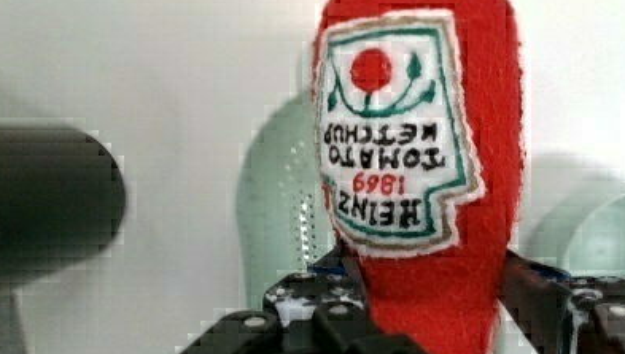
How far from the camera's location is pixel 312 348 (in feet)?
0.341

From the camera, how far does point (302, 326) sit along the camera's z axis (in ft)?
0.369

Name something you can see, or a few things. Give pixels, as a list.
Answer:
- ketchup [417, 150]

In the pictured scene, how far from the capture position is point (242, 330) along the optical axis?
10.1 centimetres

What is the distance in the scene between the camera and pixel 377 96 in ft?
0.417
